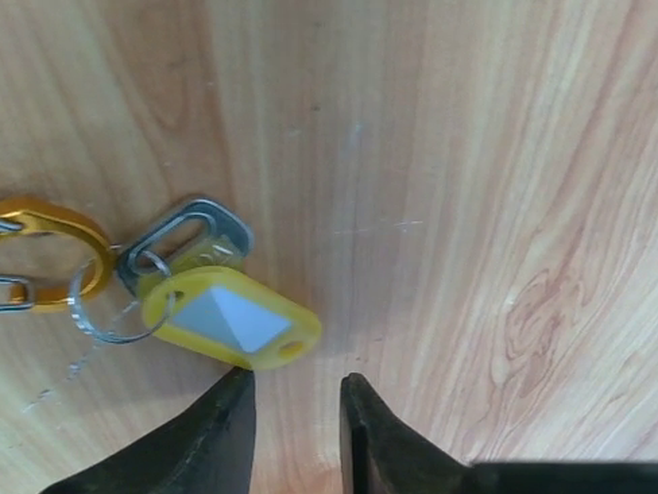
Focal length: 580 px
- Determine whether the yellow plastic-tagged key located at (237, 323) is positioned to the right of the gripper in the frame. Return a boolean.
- false
